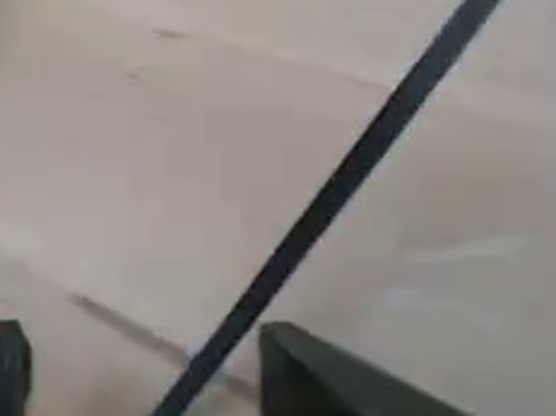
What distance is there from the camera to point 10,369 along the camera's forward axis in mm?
83

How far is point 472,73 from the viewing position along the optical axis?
0.374ft

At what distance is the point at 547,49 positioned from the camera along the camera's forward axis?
0.369ft

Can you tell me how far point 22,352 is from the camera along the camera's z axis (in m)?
0.09

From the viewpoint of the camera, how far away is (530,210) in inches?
4.18

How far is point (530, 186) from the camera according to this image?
4.22 inches

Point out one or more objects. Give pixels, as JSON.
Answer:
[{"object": "thin black ziptie strap", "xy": [371, 155]}]
